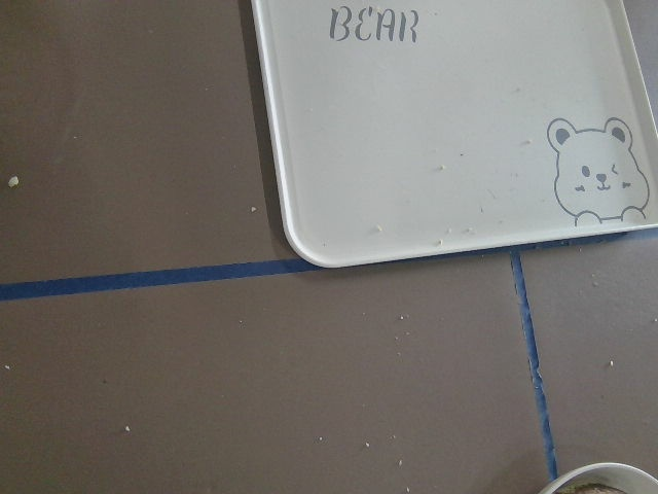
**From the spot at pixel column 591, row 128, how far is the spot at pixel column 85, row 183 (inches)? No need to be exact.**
17 in.

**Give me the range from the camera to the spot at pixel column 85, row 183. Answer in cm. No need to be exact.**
31 cm.

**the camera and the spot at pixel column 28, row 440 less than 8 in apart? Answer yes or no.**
No.

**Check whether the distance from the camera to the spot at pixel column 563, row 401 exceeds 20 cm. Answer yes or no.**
Yes.

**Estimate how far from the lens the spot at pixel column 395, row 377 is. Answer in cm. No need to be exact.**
35 cm.

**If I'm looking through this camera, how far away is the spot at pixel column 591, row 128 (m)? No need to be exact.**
0.45 m.

